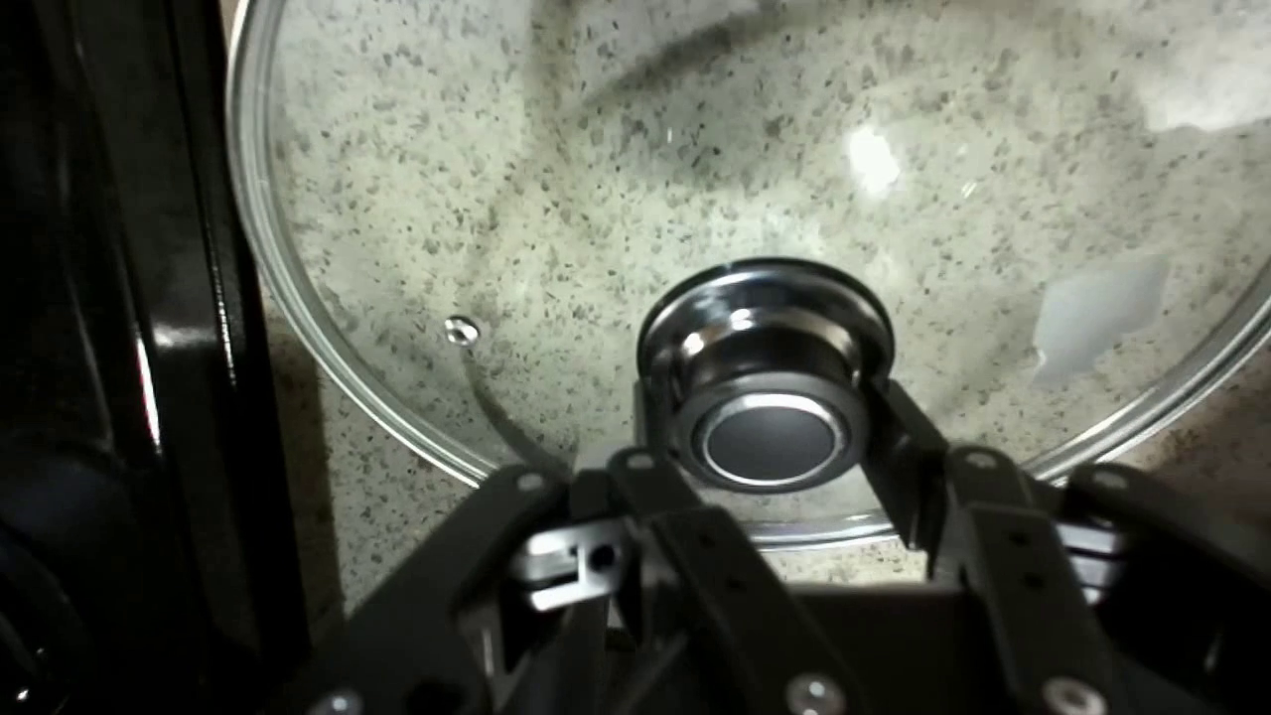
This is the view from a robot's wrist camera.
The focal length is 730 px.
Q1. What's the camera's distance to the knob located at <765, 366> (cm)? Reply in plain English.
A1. In camera coordinates, the knob located at <765, 366> has a depth of 15.1 centimeters.

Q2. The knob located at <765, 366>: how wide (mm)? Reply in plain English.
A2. Width-wise, the knob located at <765, 366> comes in at 54 millimeters.

